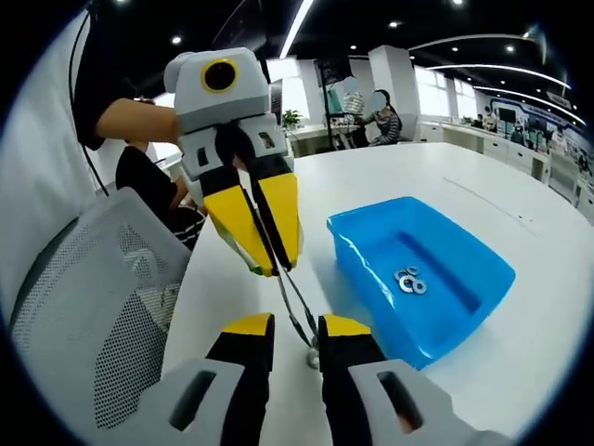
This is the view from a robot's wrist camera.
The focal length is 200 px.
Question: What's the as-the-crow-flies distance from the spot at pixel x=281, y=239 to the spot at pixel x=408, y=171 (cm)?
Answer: 49.7 cm.

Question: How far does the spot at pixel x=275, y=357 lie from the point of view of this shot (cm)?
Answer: 13.3 cm.

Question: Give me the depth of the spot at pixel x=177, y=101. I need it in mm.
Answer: 105 mm.

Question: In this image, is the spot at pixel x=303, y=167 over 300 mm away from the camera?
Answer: Yes.

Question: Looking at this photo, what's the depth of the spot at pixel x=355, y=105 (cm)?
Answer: 215.9 cm.

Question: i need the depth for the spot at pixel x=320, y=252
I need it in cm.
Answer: 24.0 cm.

